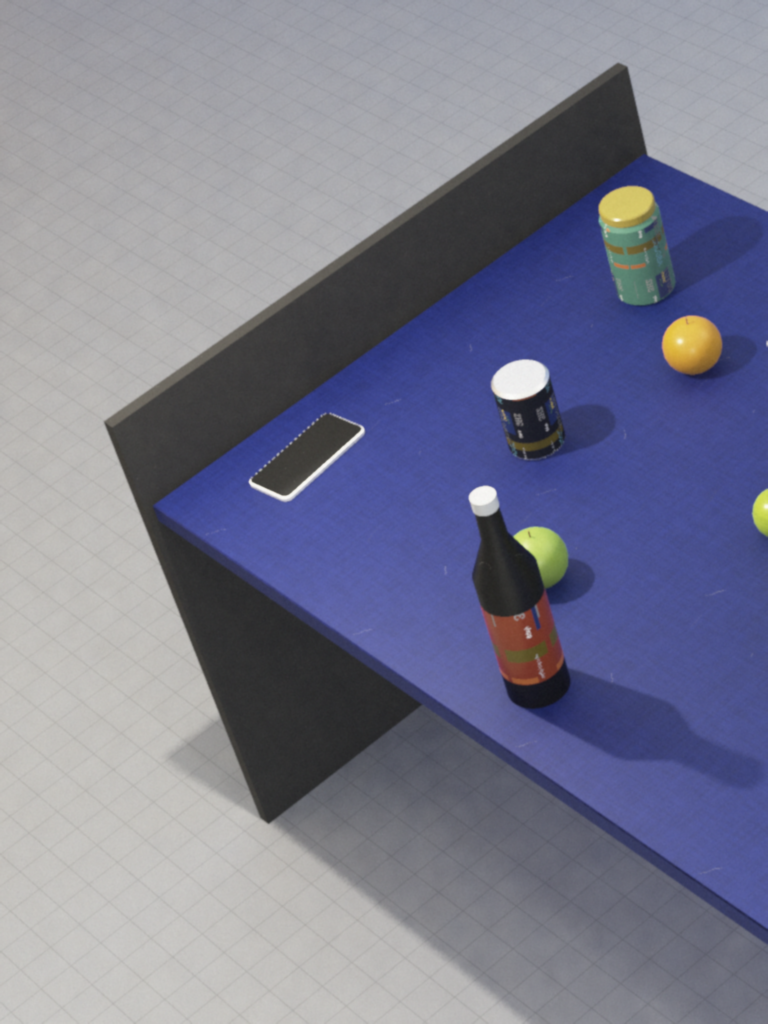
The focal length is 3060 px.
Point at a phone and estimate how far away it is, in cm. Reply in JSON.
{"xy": [306, 457], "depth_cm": 398.0}
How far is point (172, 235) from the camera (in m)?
5.565
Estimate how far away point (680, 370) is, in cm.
390.6
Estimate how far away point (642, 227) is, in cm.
397.3
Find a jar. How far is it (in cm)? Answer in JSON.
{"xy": [636, 246], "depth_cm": 398.7}
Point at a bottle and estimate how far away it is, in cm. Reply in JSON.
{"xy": [516, 610], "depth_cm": 344.6}
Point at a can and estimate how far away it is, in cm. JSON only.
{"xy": [528, 409], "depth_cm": 381.9}
